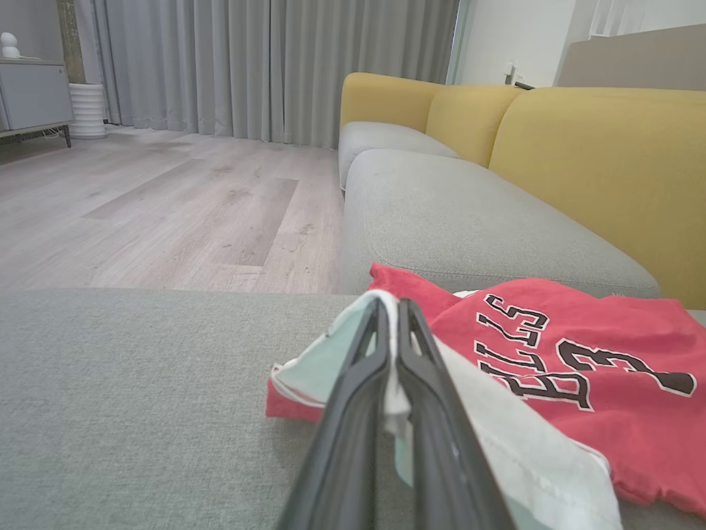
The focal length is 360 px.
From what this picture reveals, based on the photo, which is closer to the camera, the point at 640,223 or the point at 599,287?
the point at 599,287

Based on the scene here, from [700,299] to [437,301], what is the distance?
2.002 ft

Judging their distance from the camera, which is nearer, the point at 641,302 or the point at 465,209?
the point at 641,302

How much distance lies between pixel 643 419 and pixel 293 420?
227 mm

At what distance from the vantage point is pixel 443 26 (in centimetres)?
309.0

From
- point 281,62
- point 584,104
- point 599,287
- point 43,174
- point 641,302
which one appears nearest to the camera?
point 641,302

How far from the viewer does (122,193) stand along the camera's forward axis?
170.4cm

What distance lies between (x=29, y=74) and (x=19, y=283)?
1655 mm

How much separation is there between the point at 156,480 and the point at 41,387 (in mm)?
115

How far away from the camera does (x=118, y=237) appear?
1.299m

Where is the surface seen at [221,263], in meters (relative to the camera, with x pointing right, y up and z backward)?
(-0.413, 0.002, -1.194)

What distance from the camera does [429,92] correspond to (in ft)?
8.171

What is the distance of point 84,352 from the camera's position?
268mm

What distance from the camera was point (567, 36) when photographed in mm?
1497

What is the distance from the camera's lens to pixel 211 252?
1.265 meters

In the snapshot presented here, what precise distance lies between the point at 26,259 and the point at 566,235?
4.740 ft

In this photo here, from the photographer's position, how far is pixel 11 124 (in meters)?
1.933

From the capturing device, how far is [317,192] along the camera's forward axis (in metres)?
2.057

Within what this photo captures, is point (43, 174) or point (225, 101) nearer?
point (43, 174)

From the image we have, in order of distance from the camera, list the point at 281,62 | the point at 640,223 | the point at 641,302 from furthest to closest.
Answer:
the point at 281,62 → the point at 640,223 → the point at 641,302

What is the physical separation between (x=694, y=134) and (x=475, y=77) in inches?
88.48

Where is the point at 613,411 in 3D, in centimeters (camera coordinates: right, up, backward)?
(16.9, -9.6, -21.1)

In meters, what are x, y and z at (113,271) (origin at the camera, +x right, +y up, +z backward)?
(-0.684, -0.021, -1.095)
